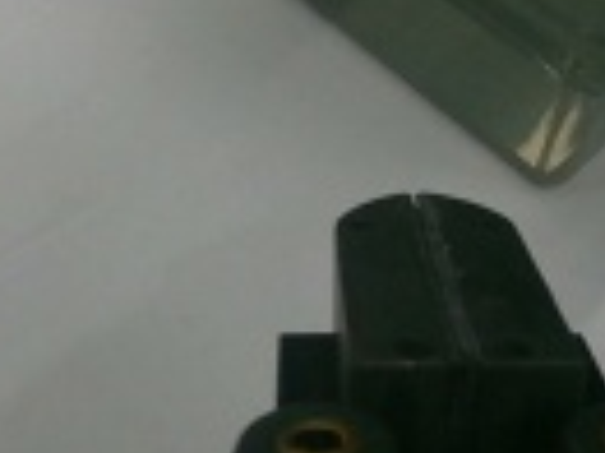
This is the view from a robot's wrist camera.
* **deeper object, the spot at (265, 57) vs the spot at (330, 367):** the spot at (265, 57)
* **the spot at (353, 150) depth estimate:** 173 millimeters
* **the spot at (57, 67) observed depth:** 183 millimeters
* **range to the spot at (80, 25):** 188 millimeters
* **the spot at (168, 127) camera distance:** 177 millimeters
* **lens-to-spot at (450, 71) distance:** 164 millimeters
